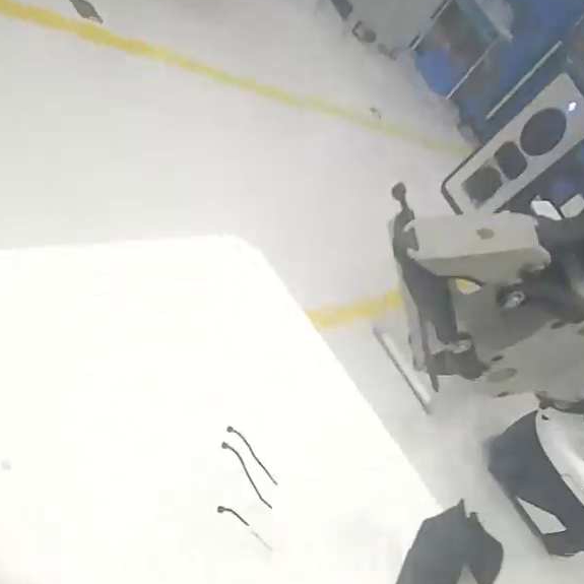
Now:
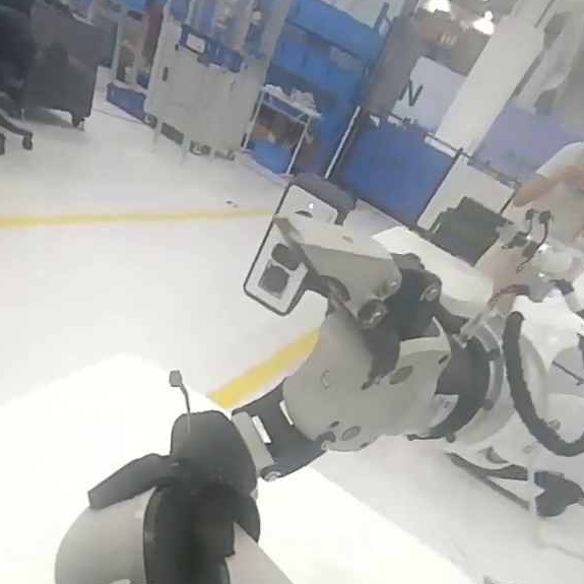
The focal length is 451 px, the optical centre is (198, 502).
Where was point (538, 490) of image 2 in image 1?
[560, 526]
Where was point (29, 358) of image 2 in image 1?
[114, 213]
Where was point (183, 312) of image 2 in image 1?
[283, 219]
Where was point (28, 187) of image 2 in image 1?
[165, 12]
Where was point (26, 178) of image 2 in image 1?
out of view
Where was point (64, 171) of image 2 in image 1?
[208, 6]
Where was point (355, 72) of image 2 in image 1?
out of view
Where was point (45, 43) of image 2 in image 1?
out of view
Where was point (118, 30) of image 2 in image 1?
out of view
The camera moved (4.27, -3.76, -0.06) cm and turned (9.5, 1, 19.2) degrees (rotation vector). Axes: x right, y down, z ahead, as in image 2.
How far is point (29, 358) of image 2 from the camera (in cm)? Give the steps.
Match in image 1: (114, 213)
Lens distortion: small
With the camera's turn undone = (114, 213) rotated by (-9.5, -1, -19.2) degrees = (41, 347)
Disparity in x = 41 − 29 = 12 px
Pixels from centre = 41 − 198 = -157 px
Depth = (focal length × move right − pixels from centre × move ahead) / disparity = (451 × 4.27 − (-157) × (-0.06)) / 12 = (1925.77 − 9.42) / 12 = 1916.35 / 12 = 159.7 cm
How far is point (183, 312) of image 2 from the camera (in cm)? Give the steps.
Match in image 1: (283, 219)
Lens distortion: small
With the camera's turn undone = (283, 219) rotated by (-9.5, -1, -19.2) degrees = (191, 304)
Disparity in x = 191 − 183 = 8 px, too small to triangulate
Estimated depth ≈ 228.9 cm
